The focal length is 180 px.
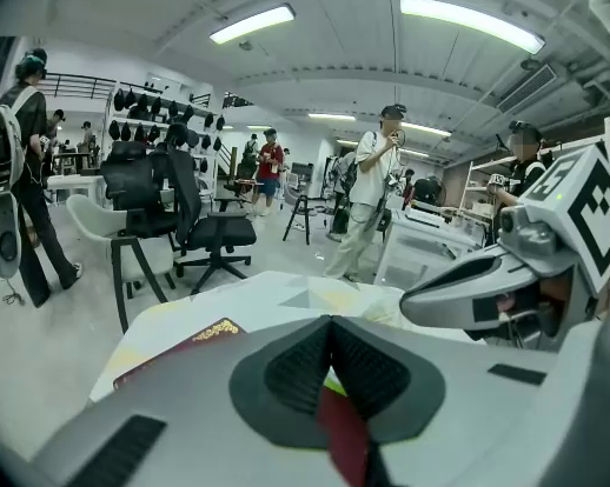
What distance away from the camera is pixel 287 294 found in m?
0.351

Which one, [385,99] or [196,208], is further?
[385,99]

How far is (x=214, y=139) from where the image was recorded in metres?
2.909

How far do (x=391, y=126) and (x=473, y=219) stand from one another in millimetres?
2220

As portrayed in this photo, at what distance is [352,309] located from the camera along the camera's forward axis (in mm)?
330

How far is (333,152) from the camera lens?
457.9cm

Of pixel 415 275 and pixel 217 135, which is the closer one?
pixel 415 275

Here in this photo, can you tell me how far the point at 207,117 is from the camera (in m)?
2.568

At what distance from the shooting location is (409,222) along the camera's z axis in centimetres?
105.4

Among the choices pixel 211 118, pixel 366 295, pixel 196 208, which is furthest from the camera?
pixel 211 118

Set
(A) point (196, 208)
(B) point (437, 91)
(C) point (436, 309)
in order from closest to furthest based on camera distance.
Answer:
(C) point (436, 309), (A) point (196, 208), (B) point (437, 91)

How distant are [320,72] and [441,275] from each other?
3.656 metres

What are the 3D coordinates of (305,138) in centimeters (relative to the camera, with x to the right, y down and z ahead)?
(-3.4, -296.7, 451.0)

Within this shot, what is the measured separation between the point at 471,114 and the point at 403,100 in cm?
138.4

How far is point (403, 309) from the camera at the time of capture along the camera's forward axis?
132 mm

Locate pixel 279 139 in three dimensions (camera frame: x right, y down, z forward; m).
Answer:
(-0.828, -3.144, 4.871)

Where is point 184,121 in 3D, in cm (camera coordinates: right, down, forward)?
(-205.6, -194.5, 228.6)

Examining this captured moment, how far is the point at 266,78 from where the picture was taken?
8.912ft

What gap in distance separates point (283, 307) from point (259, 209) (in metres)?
3.568

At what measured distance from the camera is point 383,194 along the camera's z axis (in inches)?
53.92

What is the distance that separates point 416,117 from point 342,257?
154.68 inches

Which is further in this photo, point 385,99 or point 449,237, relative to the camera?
point 385,99

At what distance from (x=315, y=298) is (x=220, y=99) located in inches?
182.66
